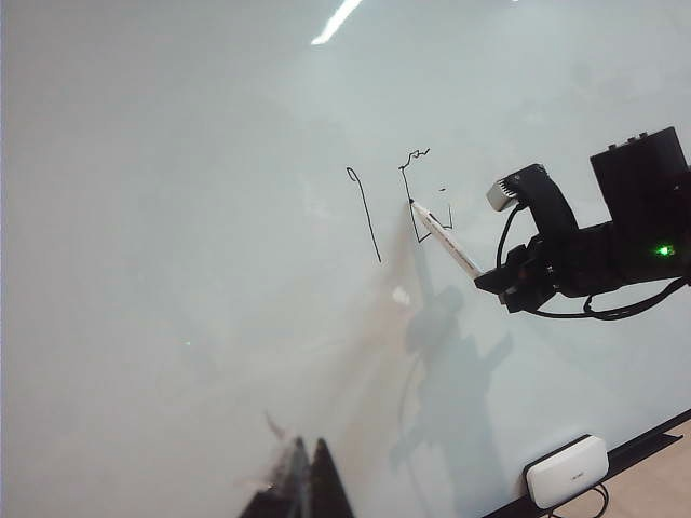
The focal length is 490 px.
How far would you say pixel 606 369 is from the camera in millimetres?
720

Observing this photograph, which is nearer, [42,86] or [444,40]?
[42,86]

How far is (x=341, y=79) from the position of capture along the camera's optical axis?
1.753 feet

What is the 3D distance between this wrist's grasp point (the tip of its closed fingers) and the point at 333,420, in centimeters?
51.9

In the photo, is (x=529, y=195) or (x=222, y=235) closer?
(x=529, y=195)

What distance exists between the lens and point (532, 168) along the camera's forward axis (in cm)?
45.9

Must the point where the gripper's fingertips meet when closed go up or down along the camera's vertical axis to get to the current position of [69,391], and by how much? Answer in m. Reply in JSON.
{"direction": "down", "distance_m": 0.093}

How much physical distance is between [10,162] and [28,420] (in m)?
0.251

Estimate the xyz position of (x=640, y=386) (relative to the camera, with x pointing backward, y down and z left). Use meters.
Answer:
(-0.747, 0.192, -0.434)

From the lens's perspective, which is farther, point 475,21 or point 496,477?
point 496,477

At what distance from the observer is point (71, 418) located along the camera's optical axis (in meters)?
0.497

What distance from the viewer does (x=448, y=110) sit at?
580 millimetres

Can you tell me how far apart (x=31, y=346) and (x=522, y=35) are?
63.8 centimetres

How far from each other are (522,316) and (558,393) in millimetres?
136

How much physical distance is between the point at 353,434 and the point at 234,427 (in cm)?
14.4

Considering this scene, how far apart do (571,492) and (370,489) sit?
292 mm

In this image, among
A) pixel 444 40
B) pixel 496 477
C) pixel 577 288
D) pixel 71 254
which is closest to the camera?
pixel 577 288

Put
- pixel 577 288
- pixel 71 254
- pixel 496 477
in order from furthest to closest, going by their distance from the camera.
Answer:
pixel 496 477, pixel 71 254, pixel 577 288

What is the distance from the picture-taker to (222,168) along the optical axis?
509 millimetres

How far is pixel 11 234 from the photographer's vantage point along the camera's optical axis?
0.459 meters

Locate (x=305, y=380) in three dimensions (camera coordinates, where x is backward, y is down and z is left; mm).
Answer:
(-570, 140, 58)

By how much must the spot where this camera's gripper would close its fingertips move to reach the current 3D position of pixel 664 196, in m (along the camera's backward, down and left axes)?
(-0.261, -0.084, -0.233)

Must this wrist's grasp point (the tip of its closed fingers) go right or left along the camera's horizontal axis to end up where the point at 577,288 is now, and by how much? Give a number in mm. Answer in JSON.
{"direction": "right", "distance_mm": 202}

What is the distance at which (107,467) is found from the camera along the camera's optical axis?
51.5 cm

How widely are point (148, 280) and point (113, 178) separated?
0.105 meters

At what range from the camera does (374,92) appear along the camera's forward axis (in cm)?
54.8

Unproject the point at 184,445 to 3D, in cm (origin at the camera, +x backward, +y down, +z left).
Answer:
(-53.7, 20.2, 18.6)
